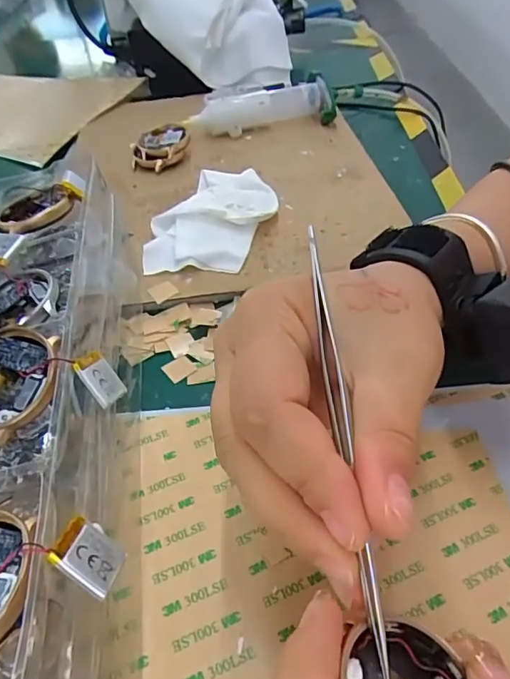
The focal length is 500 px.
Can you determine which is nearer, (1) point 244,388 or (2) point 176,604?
(1) point 244,388

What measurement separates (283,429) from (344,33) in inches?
27.62

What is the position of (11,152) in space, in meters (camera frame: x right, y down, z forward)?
(-0.240, -0.185, 0.498)

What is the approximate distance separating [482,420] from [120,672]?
0.187 metres

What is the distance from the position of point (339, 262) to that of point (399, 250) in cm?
11.3

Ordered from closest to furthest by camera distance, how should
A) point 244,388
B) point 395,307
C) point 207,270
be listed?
point 244,388 < point 395,307 < point 207,270

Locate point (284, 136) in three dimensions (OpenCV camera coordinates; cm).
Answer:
(2.7, -18.2, 45.3)

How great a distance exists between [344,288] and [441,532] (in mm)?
112

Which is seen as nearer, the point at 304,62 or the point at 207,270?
the point at 207,270

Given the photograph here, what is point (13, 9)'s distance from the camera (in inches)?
40.80

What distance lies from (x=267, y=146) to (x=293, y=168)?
49 millimetres

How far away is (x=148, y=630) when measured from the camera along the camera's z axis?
184mm

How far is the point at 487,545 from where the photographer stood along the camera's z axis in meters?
0.198

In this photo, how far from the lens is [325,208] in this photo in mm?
359

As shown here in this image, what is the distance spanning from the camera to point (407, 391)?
5.85 inches

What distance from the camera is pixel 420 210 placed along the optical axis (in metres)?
0.353

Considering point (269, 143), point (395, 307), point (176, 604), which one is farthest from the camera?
point (269, 143)

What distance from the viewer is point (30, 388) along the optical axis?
0.194 meters

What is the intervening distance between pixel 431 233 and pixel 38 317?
0.587 ft

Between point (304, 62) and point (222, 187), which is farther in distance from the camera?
point (304, 62)

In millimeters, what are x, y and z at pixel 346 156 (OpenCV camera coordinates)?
(77, -154, 424)

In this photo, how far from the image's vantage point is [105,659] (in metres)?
0.177

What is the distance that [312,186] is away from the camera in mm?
388
